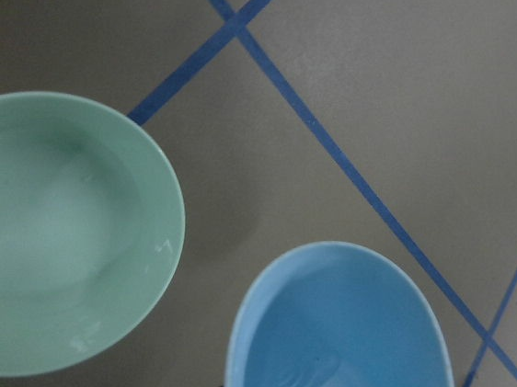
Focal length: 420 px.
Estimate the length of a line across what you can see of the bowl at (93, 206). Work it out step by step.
Actual span ≈ 11.2 cm
Edges: (92, 101), (92, 355)
Span in pixels = 355 − 101 = 254 px
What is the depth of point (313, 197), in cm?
30.9
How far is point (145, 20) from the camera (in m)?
0.243
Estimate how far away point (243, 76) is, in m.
0.278
